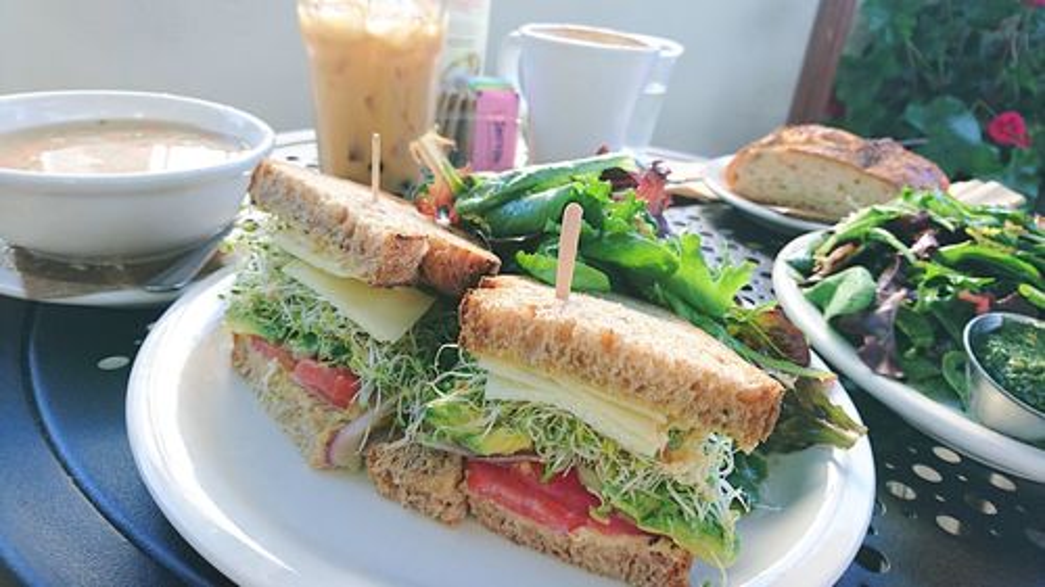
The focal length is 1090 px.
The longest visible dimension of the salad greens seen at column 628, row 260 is 20 centimetres.
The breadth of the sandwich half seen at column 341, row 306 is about 11 centimetres.
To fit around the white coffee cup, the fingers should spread 9 centimetres.
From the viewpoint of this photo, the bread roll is 67 centimetres away.
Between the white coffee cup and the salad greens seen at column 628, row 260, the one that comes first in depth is the salad greens.
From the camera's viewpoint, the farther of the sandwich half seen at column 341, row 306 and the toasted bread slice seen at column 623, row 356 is the sandwich half.
